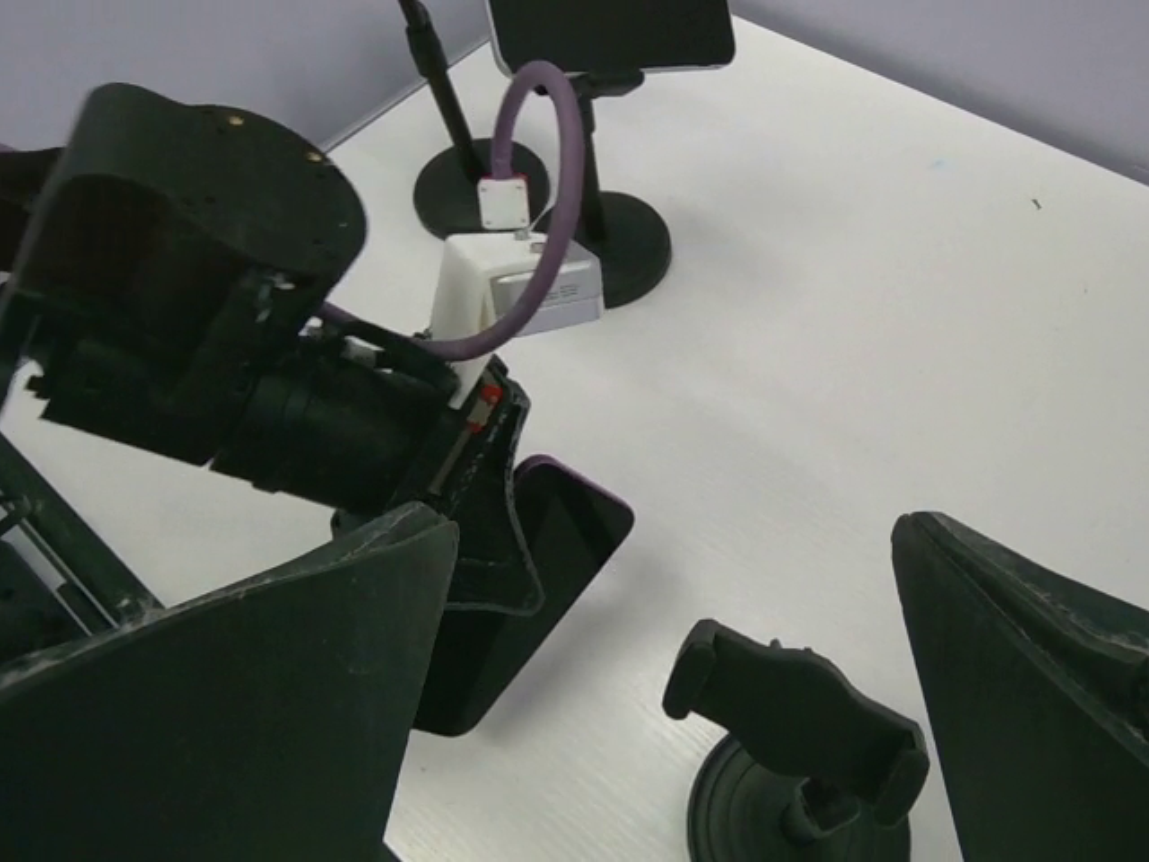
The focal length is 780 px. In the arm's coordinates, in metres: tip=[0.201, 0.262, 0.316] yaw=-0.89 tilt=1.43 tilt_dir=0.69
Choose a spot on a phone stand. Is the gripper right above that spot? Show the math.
Phone stand: pixel (792, 710)
Going straight down, the gripper lands at: (690, 652)
Gap right in the image ≈ 0.030 m
Gap up in the image ≈ -0.013 m
Image right, in the arm's axes = (cos(yaw), sin(yaw)) = (cos(-0.89), sin(-0.89)) = (0.629, -0.777)
Image up, in the arm's axes = (-sin(yaw), cos(yaw)) = (0.777, 0.629)
Move = gap right × image right + gap up × image up = 0.030 × (0.629, -0.777) + (-0.013) × (0.777, 0.629) = (0.009, -0.031) m
Target = tip + move = (0.201, 0.262) + (0.009, -0.031) = (0.210, 0.231) m
Length of the move = √(0.009² + (-0.031)²) = 0.032 m
Lined up (within 0.02 m)? 0.032 ≥ 0.02, so no
